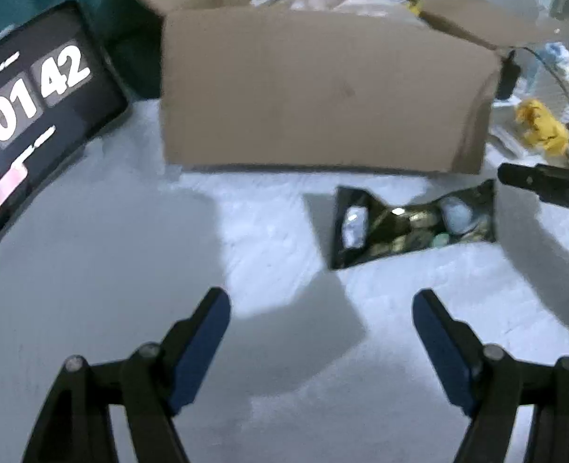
I'd like the distance from the camera to the open cardboard box at (326, 89). I need it in mm.
~171 mm.
I'd like the distance from the camera to the dark snack packet at (415, 223). I need it in mm.
~171 mm.
I'd like the distance from the camera to the surface at (394, 371). I need it in mm.
~139 mm.
I'd like the distance from the camera to the white table at (86, 272). I need it in mm.
~169 mm.
I'd like the distance from the camera to the surface at (101, 365). I need it in mm.
~71 mm.
I'd like the distance from the camera to the surface at (265, 207). I need it in mm.
~210 mm.
